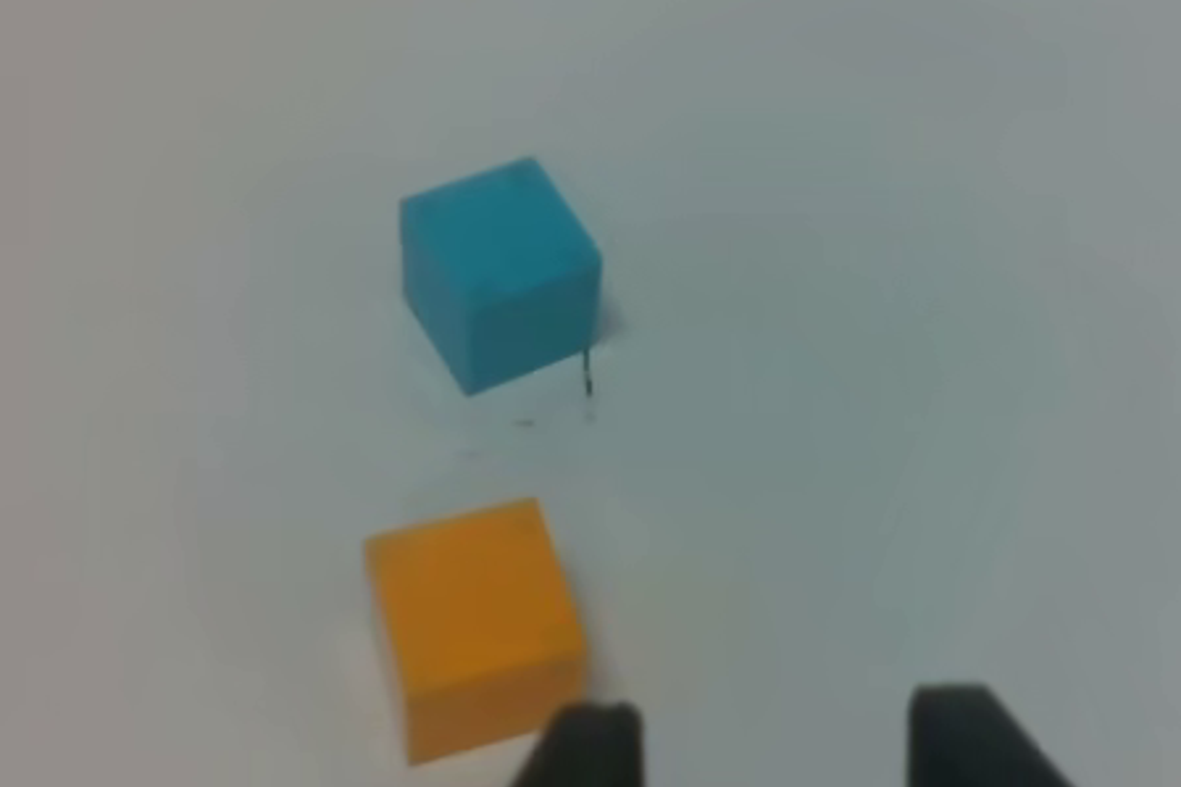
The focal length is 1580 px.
gripper opening for the orange cube at (477, 619):
0.04m
depth at the orange cube at (477, 619):
0.35m
the blue cube at (498, 269) distance from lens:
0.41m
